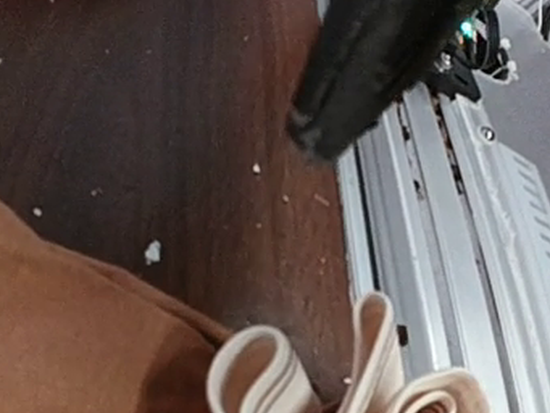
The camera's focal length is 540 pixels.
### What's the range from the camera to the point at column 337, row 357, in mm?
around 156 millimeters

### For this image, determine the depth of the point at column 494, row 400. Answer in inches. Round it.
around 7 inches

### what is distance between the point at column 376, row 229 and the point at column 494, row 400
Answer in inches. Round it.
around 3 inches

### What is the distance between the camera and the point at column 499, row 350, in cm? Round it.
around 20 centimeters

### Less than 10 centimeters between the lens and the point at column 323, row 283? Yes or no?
no

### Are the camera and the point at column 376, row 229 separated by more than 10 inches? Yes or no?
no

